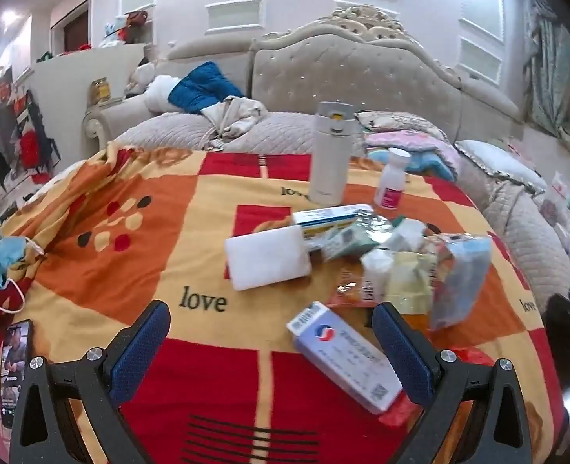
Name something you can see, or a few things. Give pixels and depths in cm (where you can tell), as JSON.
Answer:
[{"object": "used face mask", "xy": [1, 264]}, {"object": "white sponge block", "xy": [267, 256], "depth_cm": 25.5}]

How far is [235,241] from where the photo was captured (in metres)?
0.252

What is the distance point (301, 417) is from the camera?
16.1 centimetres

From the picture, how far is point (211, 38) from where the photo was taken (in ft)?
4.370

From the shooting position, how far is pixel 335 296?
25.3 centimetres

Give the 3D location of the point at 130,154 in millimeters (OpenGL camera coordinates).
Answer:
(-407, 211, -526)

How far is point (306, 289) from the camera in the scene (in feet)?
0.897

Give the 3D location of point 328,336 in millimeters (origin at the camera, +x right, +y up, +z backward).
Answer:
(41, -97, -209)

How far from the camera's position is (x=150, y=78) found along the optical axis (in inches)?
56.42

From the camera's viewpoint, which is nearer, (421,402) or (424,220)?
(421,402)

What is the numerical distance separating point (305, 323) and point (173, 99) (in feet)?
5.732

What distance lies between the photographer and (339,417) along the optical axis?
0.161 meters

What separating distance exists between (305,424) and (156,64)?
228.3 centimetres

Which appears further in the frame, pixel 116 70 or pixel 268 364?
pixel 116 70

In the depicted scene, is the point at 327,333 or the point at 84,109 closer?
the point at 327,333

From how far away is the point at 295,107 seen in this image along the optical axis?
1.434 metres

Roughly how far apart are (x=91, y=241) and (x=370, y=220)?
0.386 m

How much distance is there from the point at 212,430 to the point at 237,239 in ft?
0.626
